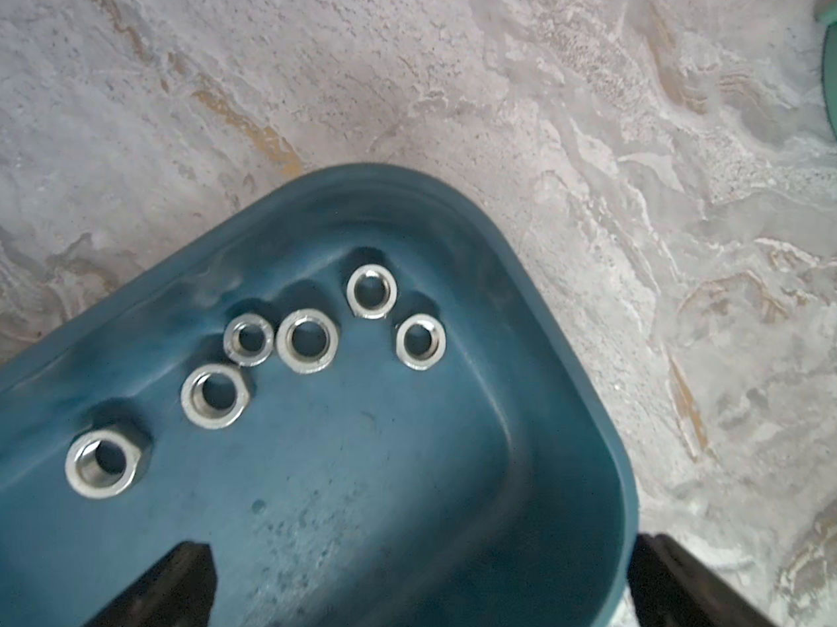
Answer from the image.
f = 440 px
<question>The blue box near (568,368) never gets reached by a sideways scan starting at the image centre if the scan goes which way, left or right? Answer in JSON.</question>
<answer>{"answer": "left"}</answer>
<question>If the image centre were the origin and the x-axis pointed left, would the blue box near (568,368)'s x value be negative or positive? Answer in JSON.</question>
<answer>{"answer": "negative"}</answer>
